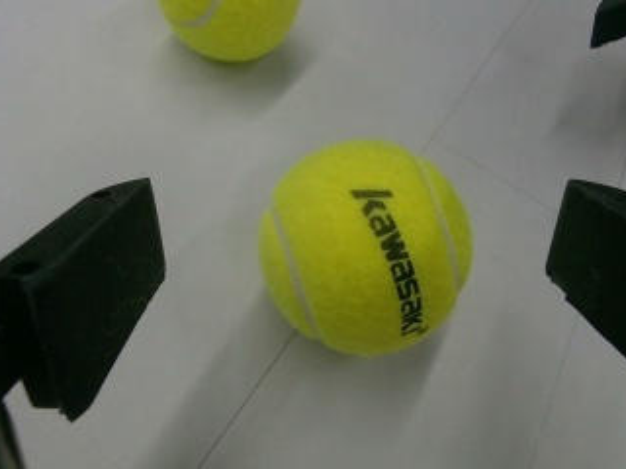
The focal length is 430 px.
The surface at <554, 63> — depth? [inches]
10.1 inches
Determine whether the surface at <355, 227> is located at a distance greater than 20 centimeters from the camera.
no
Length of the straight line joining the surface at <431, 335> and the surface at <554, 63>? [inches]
8.0 inches
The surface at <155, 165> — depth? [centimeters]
18.1 centimeters
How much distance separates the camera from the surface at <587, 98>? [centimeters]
24.4 centimeters
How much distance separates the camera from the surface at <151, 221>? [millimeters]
90 millimeters
